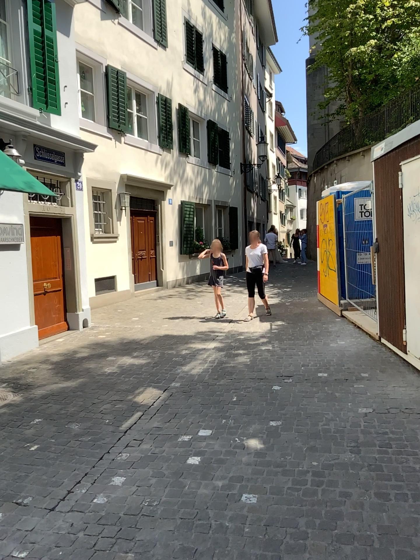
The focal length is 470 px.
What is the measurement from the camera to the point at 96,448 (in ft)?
11.5

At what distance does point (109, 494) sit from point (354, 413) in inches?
81.7

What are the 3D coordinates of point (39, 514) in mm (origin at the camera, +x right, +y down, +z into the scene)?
(-996, 1369, 2713)

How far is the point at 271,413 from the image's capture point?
3.97m

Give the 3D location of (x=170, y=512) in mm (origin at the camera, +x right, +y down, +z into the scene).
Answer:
(-228, 1326, 2652)

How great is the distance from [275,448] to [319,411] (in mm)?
767

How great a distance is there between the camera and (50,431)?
383 centimetres

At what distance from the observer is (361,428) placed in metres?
3.57

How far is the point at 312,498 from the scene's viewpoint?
2688 millimetres

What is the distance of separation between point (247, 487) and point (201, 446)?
0.66 metres

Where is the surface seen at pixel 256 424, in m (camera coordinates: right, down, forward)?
(0.36, 1.18, 3.77)

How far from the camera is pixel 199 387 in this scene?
4.77 meters

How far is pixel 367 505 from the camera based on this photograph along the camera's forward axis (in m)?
2.59

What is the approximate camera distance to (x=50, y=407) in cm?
434

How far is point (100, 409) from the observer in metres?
4.27
